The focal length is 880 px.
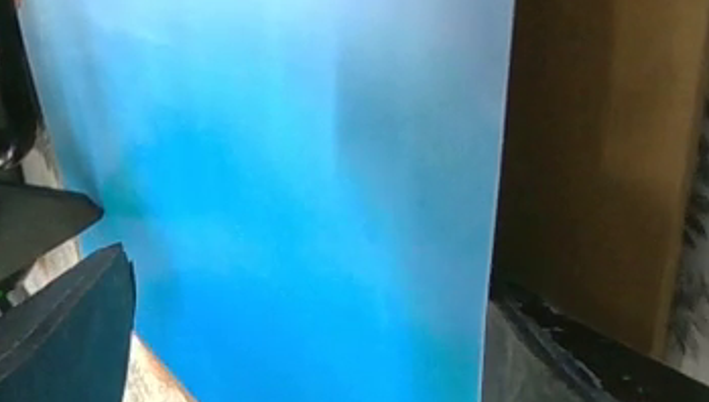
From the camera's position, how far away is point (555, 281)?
14.8 cm

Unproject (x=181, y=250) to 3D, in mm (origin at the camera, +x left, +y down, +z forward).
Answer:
(59, 17, 296)

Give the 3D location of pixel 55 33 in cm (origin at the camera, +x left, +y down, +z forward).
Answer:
(11.7, -6.5, 33.3)

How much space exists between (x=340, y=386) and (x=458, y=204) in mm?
84

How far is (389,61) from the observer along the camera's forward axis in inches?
6.55

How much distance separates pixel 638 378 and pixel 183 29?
0.590 ft

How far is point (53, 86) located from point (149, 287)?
97mm

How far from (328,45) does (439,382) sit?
0.243 ft

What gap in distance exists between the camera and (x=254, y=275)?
0.825 ft

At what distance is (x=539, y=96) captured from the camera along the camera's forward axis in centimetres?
13.8

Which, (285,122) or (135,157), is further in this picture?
(135,157)

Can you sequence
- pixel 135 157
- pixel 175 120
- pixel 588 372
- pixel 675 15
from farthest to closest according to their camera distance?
pixel 135 157 > pixel 175 120 > pixel 675 15 > pixel 588 372

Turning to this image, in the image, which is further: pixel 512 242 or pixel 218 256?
pixel 218 256

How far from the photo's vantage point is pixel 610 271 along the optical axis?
137mm

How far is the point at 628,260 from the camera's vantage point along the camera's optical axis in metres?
0.133

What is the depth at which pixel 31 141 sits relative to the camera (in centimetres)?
40.3

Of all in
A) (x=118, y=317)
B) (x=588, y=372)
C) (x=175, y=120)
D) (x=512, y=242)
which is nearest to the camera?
(x=588, y=372)

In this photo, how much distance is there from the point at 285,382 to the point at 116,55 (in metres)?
0.122

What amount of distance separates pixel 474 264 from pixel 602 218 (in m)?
0.034

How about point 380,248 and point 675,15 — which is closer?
point 675,15

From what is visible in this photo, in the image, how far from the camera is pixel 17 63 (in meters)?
0.383

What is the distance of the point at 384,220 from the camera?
0.186 metres

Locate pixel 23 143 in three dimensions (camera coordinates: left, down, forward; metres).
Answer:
(0.155, -0.027, 0.399)
